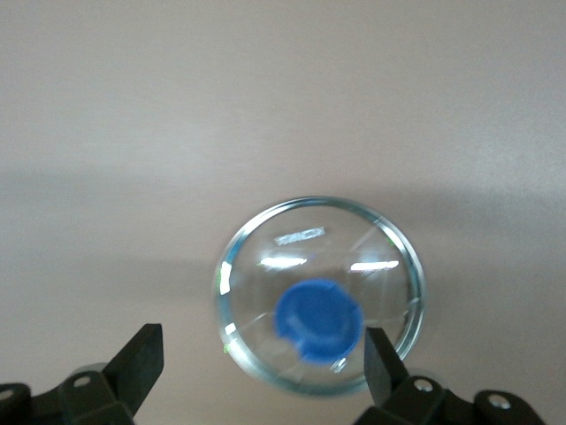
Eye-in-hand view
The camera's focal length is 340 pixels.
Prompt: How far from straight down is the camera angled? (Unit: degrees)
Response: roughly 7 deg

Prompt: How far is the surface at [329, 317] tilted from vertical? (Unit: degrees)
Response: roughly 87 deg

